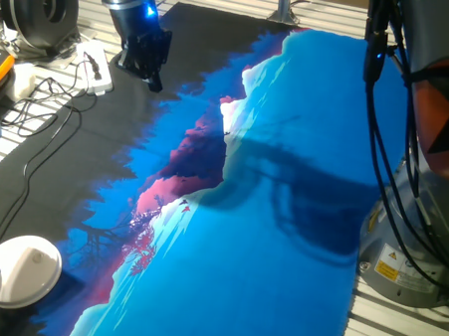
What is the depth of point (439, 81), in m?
0.485
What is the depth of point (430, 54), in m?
0.485
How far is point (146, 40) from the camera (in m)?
0.766
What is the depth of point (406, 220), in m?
0.677
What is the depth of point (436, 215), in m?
0.652
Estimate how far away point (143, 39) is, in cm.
76.0
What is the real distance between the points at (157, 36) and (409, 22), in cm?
41.8
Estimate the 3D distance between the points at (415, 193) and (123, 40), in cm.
51.0
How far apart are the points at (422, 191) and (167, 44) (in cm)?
48.4
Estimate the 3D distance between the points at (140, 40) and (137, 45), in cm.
1.0
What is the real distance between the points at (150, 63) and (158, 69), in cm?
3.0
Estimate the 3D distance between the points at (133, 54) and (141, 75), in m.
0.040
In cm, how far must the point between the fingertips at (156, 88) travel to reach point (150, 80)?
3.3
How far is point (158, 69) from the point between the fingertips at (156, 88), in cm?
4.4
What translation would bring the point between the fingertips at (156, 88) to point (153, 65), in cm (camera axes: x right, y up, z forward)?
-0.1, 3.6, -3.1
